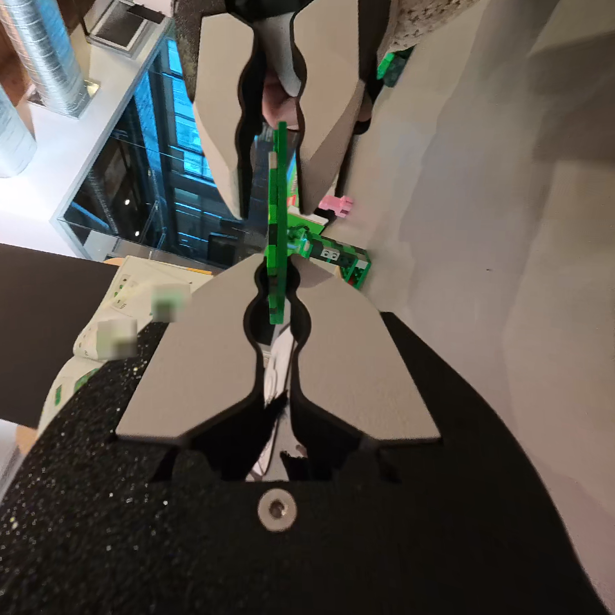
Give me the depth of the spot at pixel <557, 20>. about 172 mm
Depth estimate for the spot at pixel <157, 65>, please. about 3754 mm
Of the spot at pixel <260, 445> and the spot at pixel <95, 220>, which lies nearer to the camera? the spot at pixel <260, 445>
Next, the distance between the spot at pixel <95, 220> and the spot at pixel <437, 171>. about 4505 mm
Estimate depth: the spot at pixel <7, 267>. about 555 mm
The spot at pixel <437, 171> nearer to the lens than the spot at pixel <280, 30>? Write 1 for yes and 0 for no. 0
